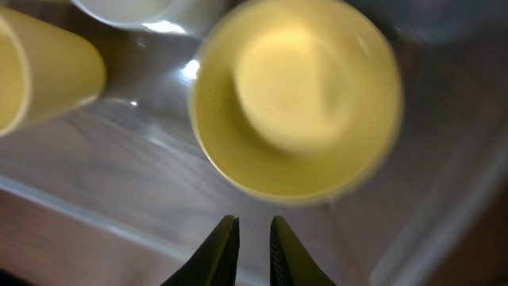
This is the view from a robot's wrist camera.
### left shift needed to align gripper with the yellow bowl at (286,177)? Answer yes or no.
No

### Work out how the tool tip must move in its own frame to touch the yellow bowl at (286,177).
2.4 cm right; 2.8 cm down; 8.4 cm forward

